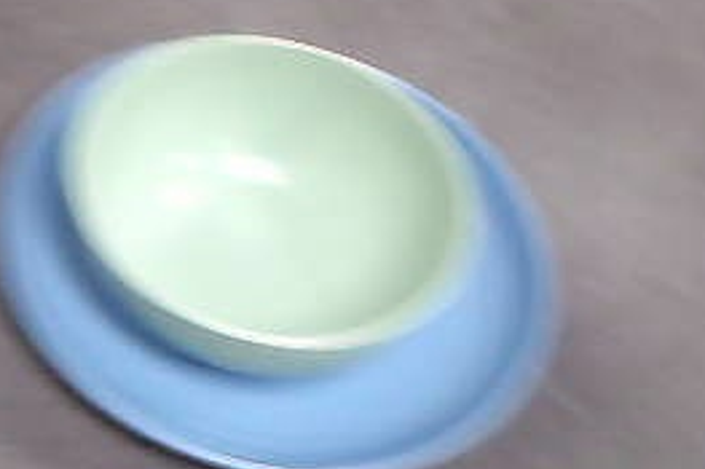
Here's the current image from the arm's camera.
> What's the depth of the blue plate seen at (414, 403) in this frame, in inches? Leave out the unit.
16.9
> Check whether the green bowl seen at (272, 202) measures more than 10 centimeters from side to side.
Yes
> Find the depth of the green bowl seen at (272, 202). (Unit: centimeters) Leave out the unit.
46.5
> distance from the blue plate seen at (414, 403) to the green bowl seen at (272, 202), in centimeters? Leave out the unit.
9.7
